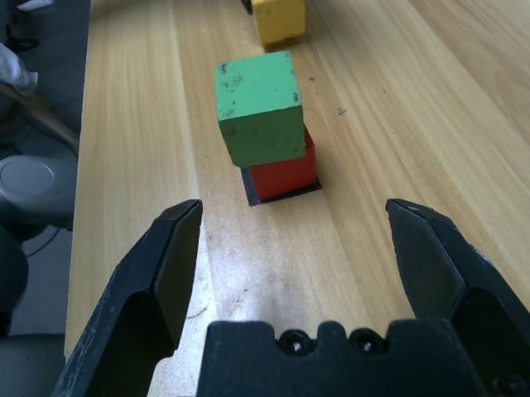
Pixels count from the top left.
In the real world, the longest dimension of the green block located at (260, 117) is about 5.5 cm.
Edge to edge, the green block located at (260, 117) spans 3.9 cm.
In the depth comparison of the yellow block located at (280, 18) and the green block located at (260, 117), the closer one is the green block.
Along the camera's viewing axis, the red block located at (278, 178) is 20.0 cm out.
